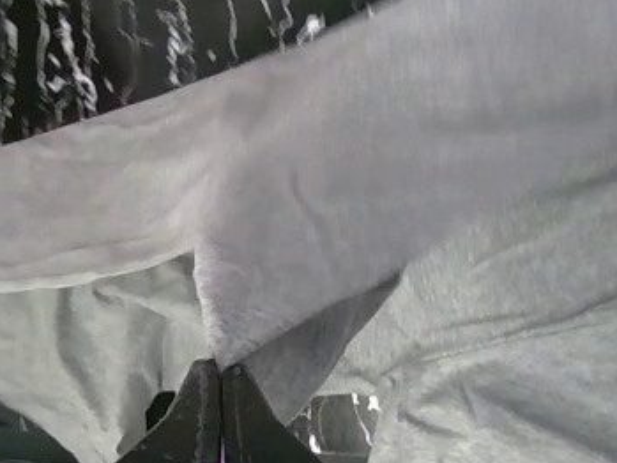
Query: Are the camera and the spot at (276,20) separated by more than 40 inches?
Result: no
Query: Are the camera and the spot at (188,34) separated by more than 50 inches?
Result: no
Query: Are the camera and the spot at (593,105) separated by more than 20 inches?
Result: no
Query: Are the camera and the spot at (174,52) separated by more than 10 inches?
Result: yes
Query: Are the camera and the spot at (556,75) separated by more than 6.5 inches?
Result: yes
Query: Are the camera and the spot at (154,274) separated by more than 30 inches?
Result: no
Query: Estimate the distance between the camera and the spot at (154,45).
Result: 21.2 inches
